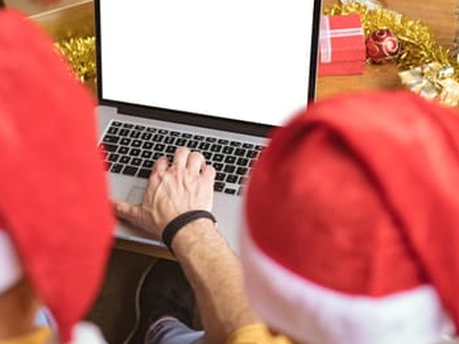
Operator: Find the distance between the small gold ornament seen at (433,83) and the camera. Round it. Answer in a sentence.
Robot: The small gold ornament seen at (433,83) appears at a camera distance of 2.1 meters.
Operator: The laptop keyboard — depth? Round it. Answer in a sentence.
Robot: The camera sees the laptop keyboard at a depth of 2.1 meters.
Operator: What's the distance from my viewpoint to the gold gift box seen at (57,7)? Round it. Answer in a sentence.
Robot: The distance between the camera and the gold gift box seen at (57,7) comes out to 2.3 meters.
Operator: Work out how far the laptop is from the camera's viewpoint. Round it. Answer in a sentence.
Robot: The laptop has a depth from the camera of 2.1 meters.
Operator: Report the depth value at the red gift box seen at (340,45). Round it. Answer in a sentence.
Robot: The image puts the red gift box seen at (340,45) at a depth of 2.2 meters.
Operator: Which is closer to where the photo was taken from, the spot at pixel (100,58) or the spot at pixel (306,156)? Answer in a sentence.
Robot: Between the spot at pixel (100,58) and the spot at pixel (306,156), the one that comes first in depth is the spot at pixel (306,156).
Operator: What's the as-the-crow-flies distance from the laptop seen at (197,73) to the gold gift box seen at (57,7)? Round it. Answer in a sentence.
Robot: The real-world distance between the laptop seen at (197,73) and the gold gift box seen at (57,7) is approximately 0.3 meters.
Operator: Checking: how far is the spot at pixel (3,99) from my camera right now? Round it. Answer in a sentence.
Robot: Looking through the camera, the spot at pixel (3,99) is about 1.4 meters away.
